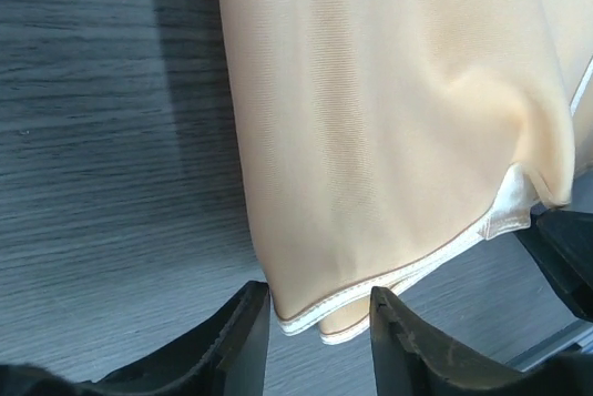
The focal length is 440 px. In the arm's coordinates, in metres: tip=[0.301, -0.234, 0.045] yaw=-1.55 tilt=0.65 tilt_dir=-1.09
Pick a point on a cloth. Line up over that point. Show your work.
Cloth: at (413, 105)
Going straight down, the gripper lands at: (290, 264)
Error right in the image ≈ 0.061 m
Error up in the image ≈ 0.047 m
Image right, in the arm's axes = (cos(yaw), sin(yaw)) = (cos(-1.55), sin(-1.55)) = (0.021, -1.000)
Image up, in the arm's axes = (-sin(yaw), cos(yaw)) = (1.000, 0.021)
Move = error right · image right + error up · image up = 0.061 · (0.021, -1.000) + 0.047 · (1.000, 0.021) = (0.048, -0.060) m
Target = tip + move = (0.301, -0.234) + (0.048, -0.060) = (0.349, -0.294) m
Distance to move = √(0.048² + (-0.060)²) = 0.077 m
Lined up before the move (within 0.02 m)? 0.077 ≥ 0.02, so no
